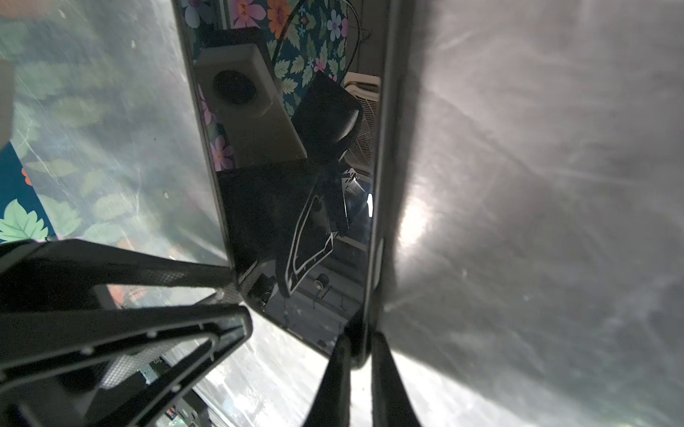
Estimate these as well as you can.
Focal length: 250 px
Input: Camera-to-spot at pixel (69, 56) range (millimetres)?
Output: 159
Input: Could you check which is nearer to the camera, the spot at pixel (135, 105) or the spot at pixel (541, 375)?
Output: spot at pixel (541, 375)
Input: Judging from the image, how far is the spot at pixel (354, 307) from the spot at pixel (407, 351) (millimetres)?
Output: 25
